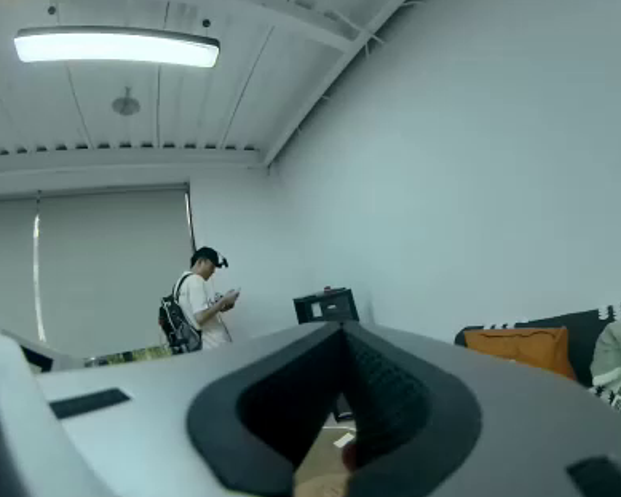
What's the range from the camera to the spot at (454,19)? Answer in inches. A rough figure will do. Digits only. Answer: 33
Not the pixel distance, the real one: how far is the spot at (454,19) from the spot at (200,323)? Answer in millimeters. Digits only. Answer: 2500
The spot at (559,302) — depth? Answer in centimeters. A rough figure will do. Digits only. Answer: 79
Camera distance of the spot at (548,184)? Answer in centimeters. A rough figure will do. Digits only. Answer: 74
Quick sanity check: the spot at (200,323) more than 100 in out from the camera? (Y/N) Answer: N.
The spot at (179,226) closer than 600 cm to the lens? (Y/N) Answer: Y.
